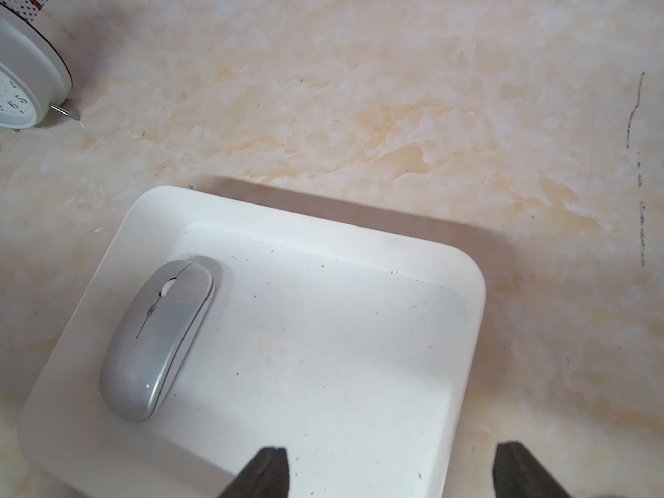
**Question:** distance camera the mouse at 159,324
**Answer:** about 24.3 centimetres

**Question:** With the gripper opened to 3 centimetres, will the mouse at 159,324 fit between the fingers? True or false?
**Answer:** false

